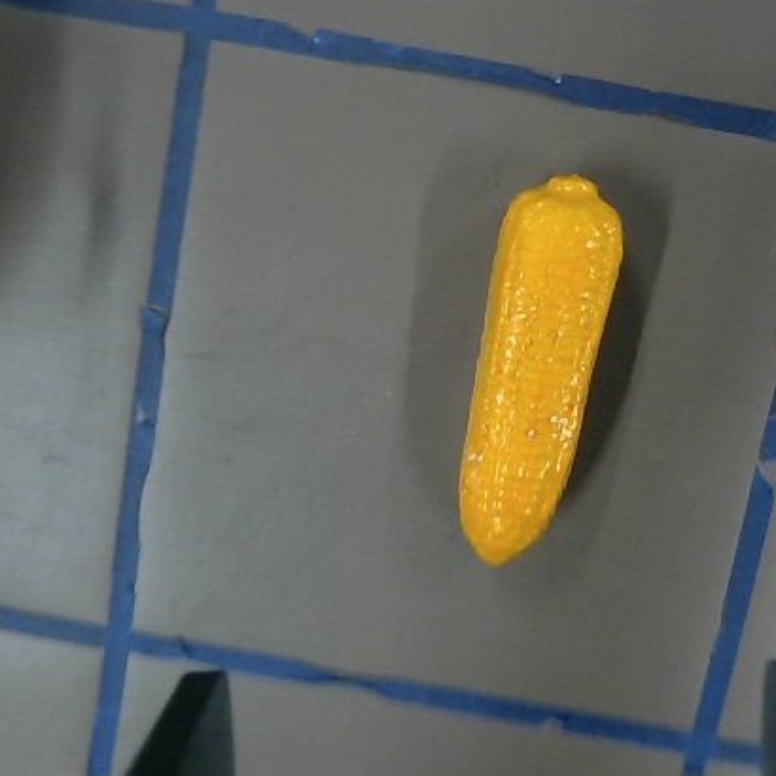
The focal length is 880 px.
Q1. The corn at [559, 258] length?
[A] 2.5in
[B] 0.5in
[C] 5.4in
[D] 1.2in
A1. C

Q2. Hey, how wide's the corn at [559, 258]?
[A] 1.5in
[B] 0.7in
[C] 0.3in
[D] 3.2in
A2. A

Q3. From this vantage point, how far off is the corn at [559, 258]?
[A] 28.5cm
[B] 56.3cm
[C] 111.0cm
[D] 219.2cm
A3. A

